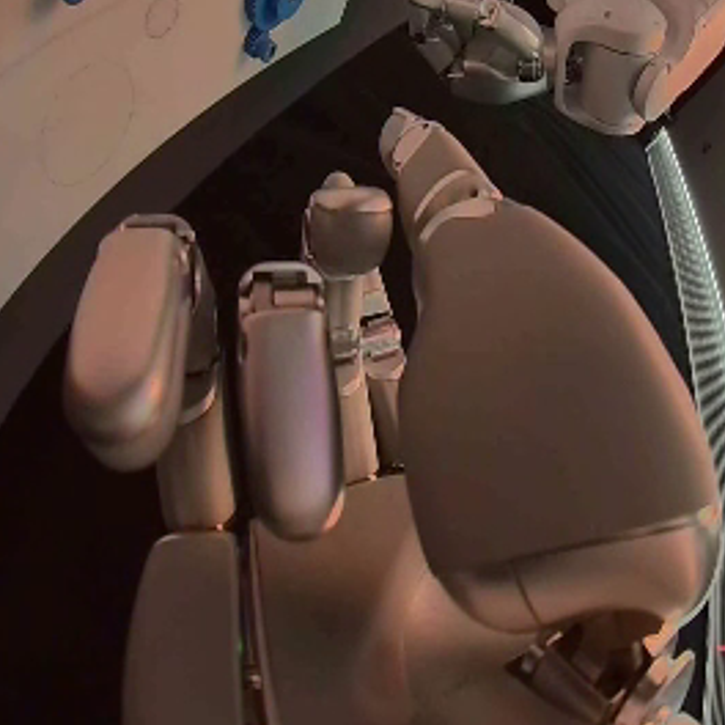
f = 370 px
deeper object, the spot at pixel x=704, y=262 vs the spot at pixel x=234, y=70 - The spot at pixel x=704, y=262
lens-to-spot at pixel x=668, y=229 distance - 173 cm
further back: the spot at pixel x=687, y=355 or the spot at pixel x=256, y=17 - The spot at pixel x=687, y=355
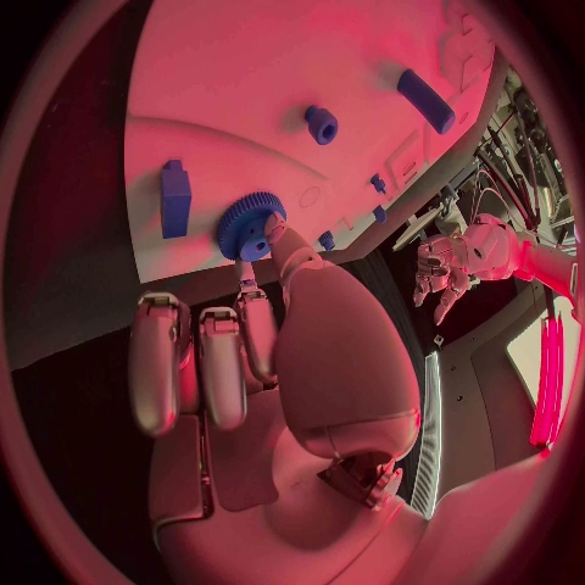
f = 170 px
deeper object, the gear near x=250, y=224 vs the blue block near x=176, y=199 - The gear
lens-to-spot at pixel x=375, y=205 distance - 25 cm
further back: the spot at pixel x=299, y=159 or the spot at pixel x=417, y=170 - The spot at pixel x=417, y=170
